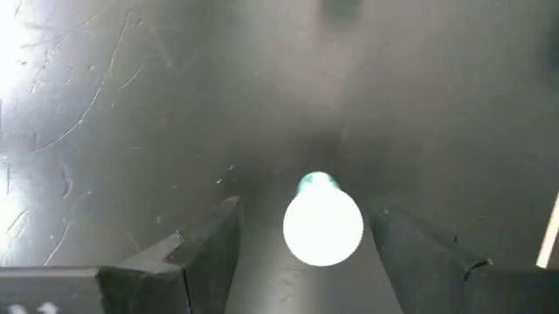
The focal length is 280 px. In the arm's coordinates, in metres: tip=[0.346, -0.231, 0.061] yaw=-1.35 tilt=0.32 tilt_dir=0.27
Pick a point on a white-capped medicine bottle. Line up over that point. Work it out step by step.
White-capped medicine bottle: at (322, 228)
Where the gripper would land: (308, 208)
Error right in the picture ≈ 0.002 m
Error up in the picture ≈ -0.003 m
Picture right, in the arm's axes = (cos(yaw), sin(yaw)) = (cos(-1.35), sin(-1.35)) = (0.219, -0.976)
Picture up, in the arm's axes = (-sin(yaw), cos(yaw)) = (0.976, 0.219)
Move = error right * picture right + error up * picture up = 0.002 * (0.219, -0.976) + (-0.003) * (0.976, 0.219) = (-0.002, -0.003) m
Target = tip + move = (0.346, -0.231) + (-0.002, -0.003) = (0.344, -0.234) m
Length of the move = sqrt((-0.002)^2 + (-0.003)^2) = 0.004 m
Lined up before moving (within 0.02 m)? 0.004 < 0.02, so yes
